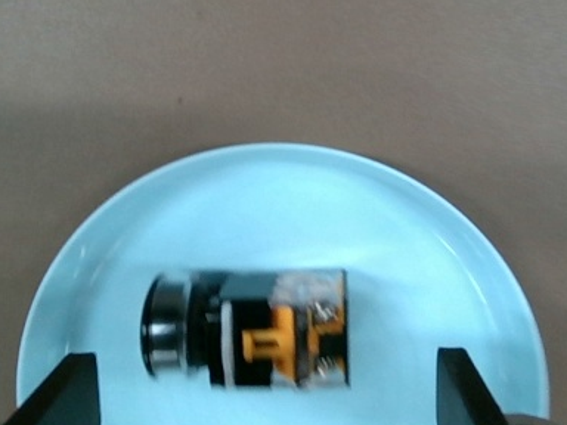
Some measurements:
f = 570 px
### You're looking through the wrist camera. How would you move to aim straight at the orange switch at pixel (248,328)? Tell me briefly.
0.8 cm left and 0.3 cm up to line up with the orange switch at pixel (248,328).

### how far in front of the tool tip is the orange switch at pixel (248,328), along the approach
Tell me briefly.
The orange switch at pixel (248,328) is 1.6 cm ahead.

